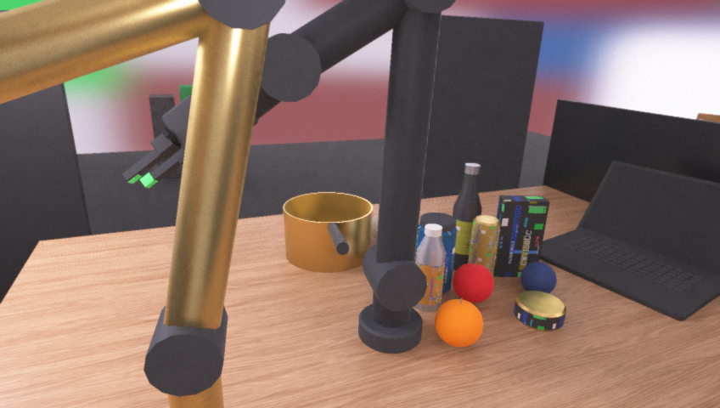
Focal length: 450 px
Which one is more in the foreground, the laptop seen at column 647, row 240 or the pot seen at column 315, row 237? Reply in plain English. -> In this photo, of the laptop seen at column 647, row 240 and the pot seen at column 315, row 237, the one closer to the camera is the pot.
Between the spot at pixel column 220, row 384 and the bottle seen at column 466, row 213, which is further from where the shot was taken? Reply in plain English. -> Of the two, the bottle seen at column 466, row 213 and the spot at pixel column 220, row 384, the farther is the bottle seen at column 466, row 213.
How far is the laptop seen at column 647, row 240 to the bottle seen at column 466, row 213? A rough figure will do. Reply in plain English. -> The segment joining the laptop seen at column 647, row 240 and the bottle seen at column 466, row 213 has a length of 19 in.
Estimate the camera's range to the spot at pixel column 262, row 47. A rough figure will do. Reply in plain English. -> The camera depth at the spot at pixel column 262, row 47 is 14 in.
From this vantage point, how far off is the ball seen at column 538, row 277? A rough figure will do. Reply in plain English. -> The depth of the ball seen at column 538, row 277 is 33 in.
Which one is closer up, the spot at pixel column 276, row 4 or the spot at pixel column 305, row 265? Reply in plain English. -> In the depth comparison of the spot at pixel column 276, row 4 and the spot at pixel column 305, row 265, the closer one is the spot at pixel column 276, row 4.
